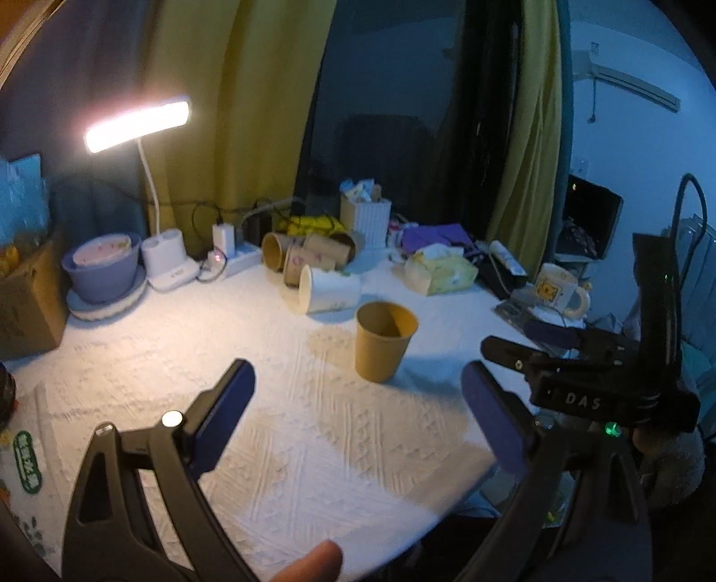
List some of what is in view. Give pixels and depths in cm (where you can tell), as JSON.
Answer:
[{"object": "white cup", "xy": [330, 290], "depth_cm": 39.3}, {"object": "cardboard box", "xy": [27, 300]}, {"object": "lit desk lamp", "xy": [139, 126]}, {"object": "brown paper cup", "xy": [384, 341], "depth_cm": 27.3}, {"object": "white textured tablecloth", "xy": [291, 439], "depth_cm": 23.4}]

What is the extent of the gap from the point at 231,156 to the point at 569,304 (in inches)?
30.25

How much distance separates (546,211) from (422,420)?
1.141 m

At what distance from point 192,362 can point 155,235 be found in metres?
0.293

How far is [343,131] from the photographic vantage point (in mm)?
688

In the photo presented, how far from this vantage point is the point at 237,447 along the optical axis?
21.2cm

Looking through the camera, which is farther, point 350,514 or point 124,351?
point 124,351

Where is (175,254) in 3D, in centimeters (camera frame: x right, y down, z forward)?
(-34.3, -6.8, 43.4)

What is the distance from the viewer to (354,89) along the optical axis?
64.6cm

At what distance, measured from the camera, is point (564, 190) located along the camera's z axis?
2.945 feet

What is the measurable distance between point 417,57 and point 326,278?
3.182 feet

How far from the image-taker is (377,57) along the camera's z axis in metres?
0.642

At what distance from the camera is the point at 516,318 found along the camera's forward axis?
17.58 inches

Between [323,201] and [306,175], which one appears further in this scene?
[323,201]

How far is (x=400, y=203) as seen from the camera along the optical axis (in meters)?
1.076

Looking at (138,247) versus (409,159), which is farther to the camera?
(409,159)

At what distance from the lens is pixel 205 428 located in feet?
0.230

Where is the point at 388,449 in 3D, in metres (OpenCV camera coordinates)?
(0.031, 0.157, 0.237)
